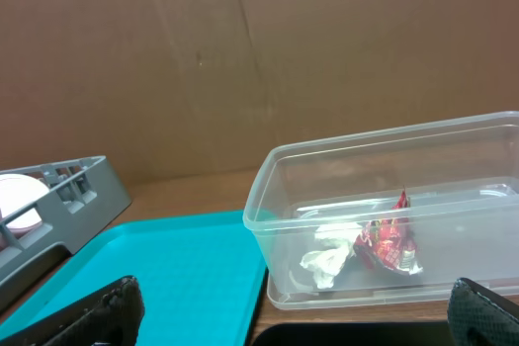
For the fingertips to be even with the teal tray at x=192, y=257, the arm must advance 10.7 in.
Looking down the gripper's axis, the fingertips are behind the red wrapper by 6.3 in.
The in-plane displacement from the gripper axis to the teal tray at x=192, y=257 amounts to 5.4 in to the left and 8.1 in down.
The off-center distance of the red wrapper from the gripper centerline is 3.1 in to the right.
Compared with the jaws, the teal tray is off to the left.
